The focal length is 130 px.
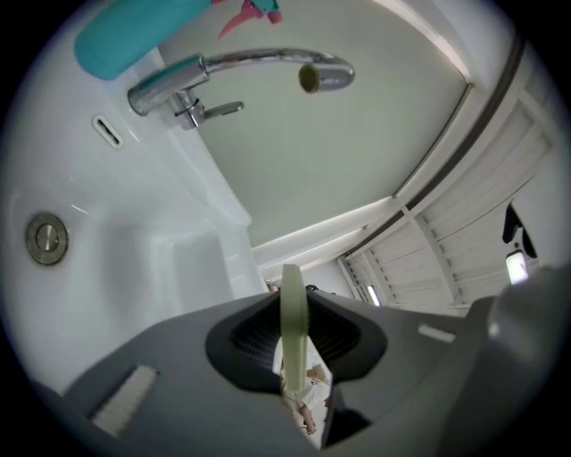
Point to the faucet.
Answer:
(170, 84)

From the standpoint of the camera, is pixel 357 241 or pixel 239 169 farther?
pixel 357 241

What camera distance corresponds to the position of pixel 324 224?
1470 mm

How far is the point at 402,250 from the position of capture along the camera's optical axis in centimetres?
210.3

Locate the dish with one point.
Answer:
[292,281]

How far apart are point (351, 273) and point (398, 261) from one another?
2.442 meters

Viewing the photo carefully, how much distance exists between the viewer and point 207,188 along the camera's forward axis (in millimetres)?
264

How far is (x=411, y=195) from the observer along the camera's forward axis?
1342 millimetres

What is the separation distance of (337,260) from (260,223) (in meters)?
4.460

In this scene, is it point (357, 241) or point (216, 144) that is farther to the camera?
point (357, 241)

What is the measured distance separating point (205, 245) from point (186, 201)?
107 mm

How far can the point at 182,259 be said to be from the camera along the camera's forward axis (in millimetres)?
232

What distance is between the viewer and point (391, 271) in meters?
2.558

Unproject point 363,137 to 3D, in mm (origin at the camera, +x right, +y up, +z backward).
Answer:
(396, 476, -571)

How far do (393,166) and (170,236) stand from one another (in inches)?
57.62

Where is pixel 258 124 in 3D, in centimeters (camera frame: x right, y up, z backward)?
(-9.9, 34.4, -37.8)

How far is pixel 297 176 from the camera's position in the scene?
685 mm

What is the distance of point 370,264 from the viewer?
3067 millimetres

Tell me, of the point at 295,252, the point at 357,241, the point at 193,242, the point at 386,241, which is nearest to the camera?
the point at 193,242
